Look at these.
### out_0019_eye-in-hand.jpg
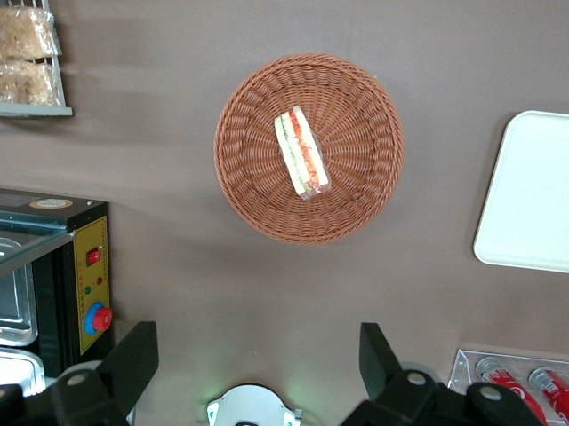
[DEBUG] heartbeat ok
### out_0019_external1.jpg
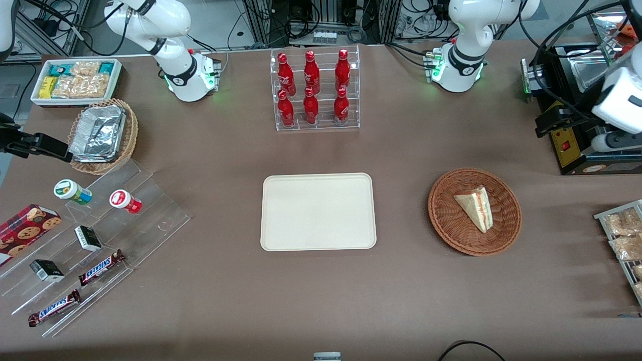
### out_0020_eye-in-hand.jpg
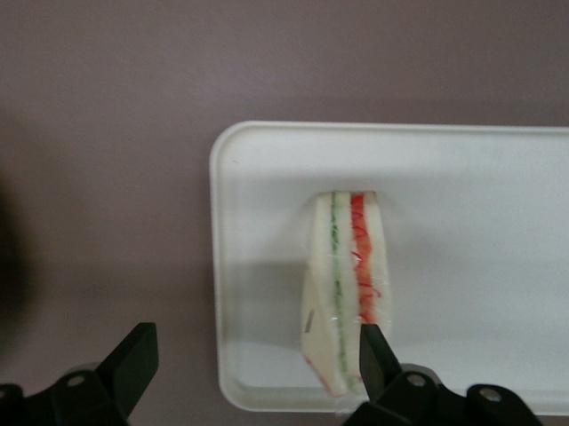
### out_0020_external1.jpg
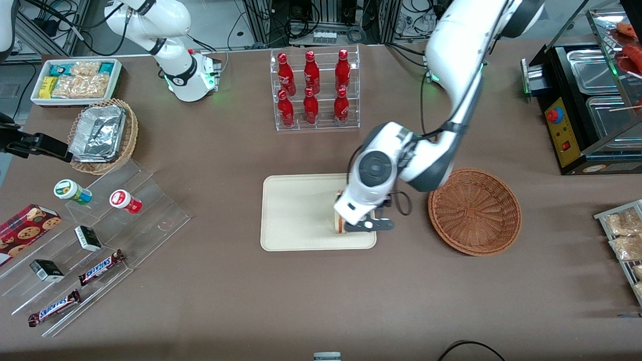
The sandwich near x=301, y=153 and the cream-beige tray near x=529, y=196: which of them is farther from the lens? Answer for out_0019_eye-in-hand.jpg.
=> cream-beige tray
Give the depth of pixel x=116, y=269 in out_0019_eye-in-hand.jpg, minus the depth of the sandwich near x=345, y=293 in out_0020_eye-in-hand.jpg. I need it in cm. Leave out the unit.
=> 42.7
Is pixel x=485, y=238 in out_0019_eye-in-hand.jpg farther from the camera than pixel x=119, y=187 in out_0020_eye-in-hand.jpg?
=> yes
